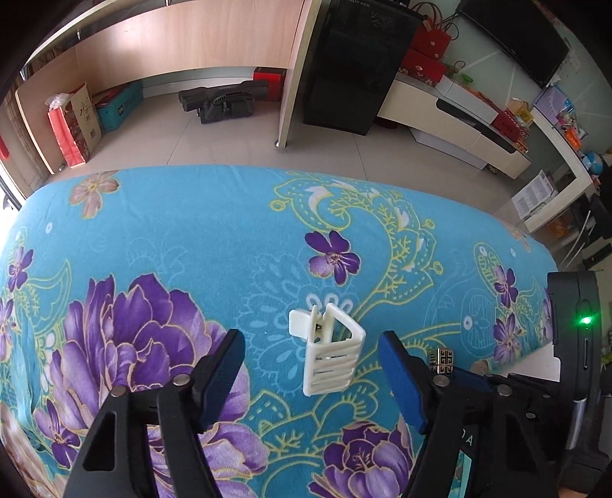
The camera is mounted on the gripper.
Input: The point at (235, 276) — depth in cm? Return JSON.
Output: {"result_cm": 16.8}
Input: What's the depth to the point at (271, 460) in cm? Return JSON.
Output: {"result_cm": 12.3}
Input: How far does the camera sit from the point at (496, 299) in cm? Return JSON.
Output: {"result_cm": 21.9}
Input: So how far away from us is the point at (216, 213) in this picture in cm? Return JSON.
Output: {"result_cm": 18.3}
Input: Of the two, the point at (273, 395) and the point at (396, 209), which one is farther back? Return JSON.
Output: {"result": "point at (396, 209)"}
Input: Depth estimate for the point at (277, 429), please. I need it in cm. Return JSON.
Output: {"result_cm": 13.4}
